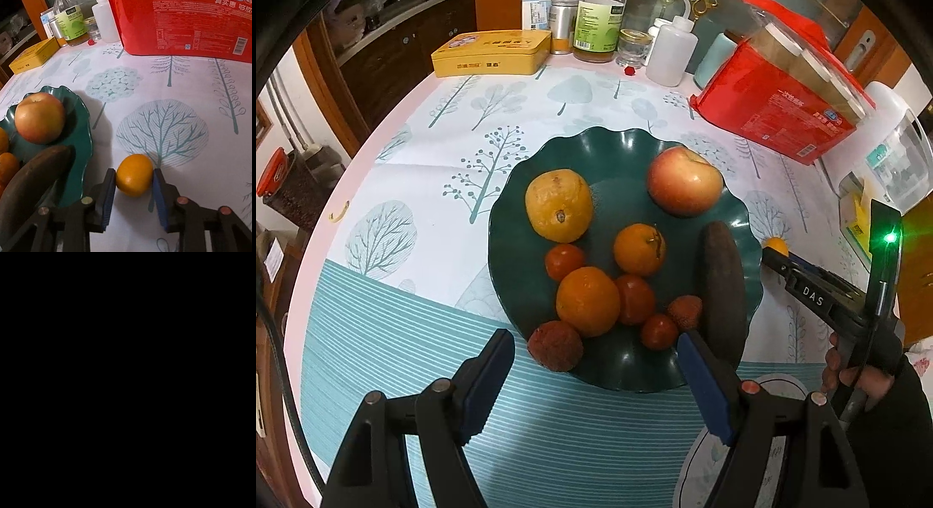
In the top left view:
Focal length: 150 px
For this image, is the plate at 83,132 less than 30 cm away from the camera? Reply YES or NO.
YES
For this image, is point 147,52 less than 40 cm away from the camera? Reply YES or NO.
YES
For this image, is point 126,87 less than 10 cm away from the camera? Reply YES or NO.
NO
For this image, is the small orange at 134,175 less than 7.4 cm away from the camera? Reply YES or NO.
NO
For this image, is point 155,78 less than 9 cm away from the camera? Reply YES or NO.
NO
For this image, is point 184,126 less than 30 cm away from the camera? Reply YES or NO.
YES
